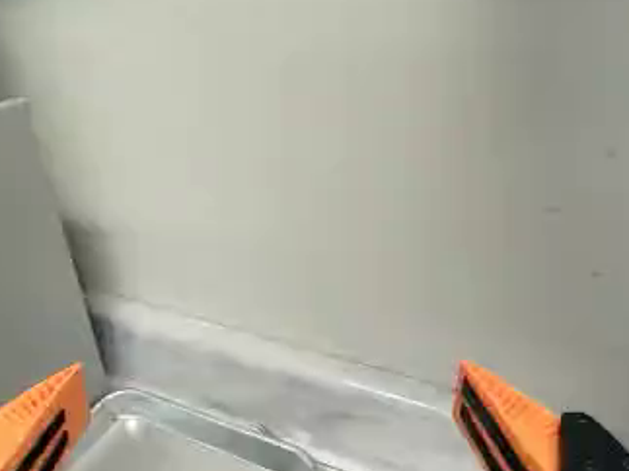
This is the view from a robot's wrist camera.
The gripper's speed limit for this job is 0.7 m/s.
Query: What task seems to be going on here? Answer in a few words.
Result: Reaching toward a metal tray
Query: Find which of the surface at (425,246) and the surface at (271,427) lies farther from the camera.
Result: the surface at (271,427)
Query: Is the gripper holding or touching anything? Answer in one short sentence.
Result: The gripper is open and doesn't appear to be holding anything.
Query: Checking: how far is the wall at (306,76) from my camera right now?
Result: 0.326 metres
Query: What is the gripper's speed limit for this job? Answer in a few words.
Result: 0.7 m/s
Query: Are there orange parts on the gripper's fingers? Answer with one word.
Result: Yes
